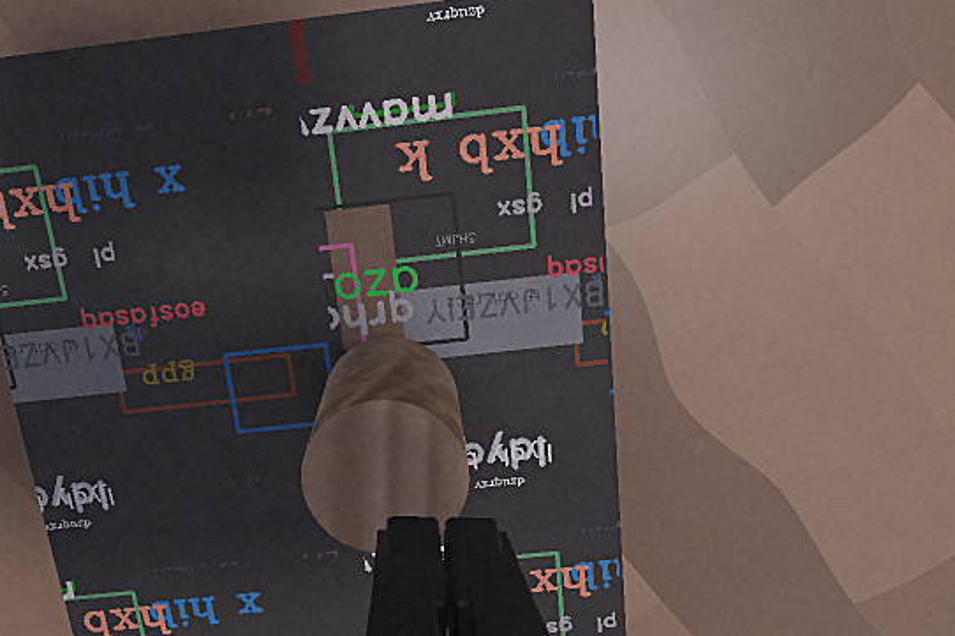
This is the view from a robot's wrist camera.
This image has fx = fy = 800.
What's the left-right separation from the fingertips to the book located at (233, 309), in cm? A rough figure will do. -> 4 cm left
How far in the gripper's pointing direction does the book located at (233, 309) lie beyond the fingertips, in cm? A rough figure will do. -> 6 cm
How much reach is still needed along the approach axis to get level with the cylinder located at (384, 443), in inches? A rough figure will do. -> 1 in
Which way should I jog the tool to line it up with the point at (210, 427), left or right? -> left
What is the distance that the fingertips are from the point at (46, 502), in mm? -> 107 mm
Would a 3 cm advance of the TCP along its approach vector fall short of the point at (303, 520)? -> yes
